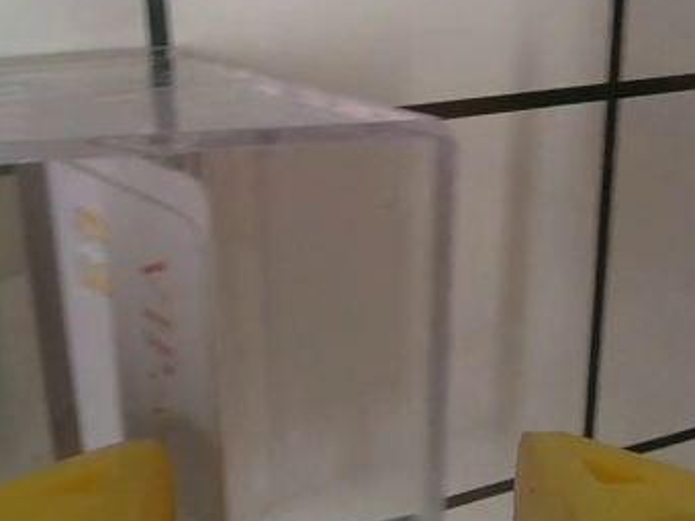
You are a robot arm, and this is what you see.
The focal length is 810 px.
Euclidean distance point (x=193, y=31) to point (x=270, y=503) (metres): 0.105
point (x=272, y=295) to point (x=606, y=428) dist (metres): 0.104
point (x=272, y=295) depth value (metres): 0.168
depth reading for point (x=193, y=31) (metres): 0.144
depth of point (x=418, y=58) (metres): 0.162
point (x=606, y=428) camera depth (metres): 0.219
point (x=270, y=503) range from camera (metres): 0.186
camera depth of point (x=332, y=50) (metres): 0.155
